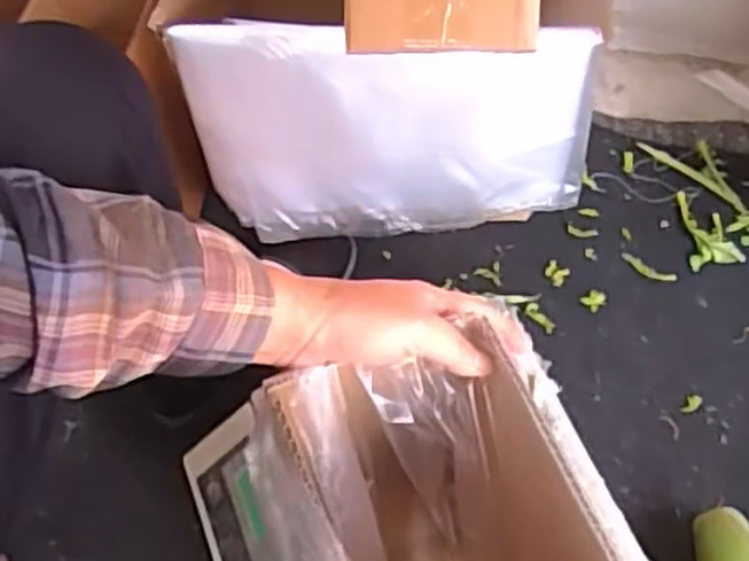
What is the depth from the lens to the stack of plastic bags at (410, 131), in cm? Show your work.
Edge pixels: (191, 120), (591, 120)
Actual span across the view ~ 34.3 cm
Span in the image = 591 - 191 = 400 px
Focal length ~ 850 px
Depth = focal length * actual span / span in the image = 850 * 34.3 / 400 = 72.9 cm
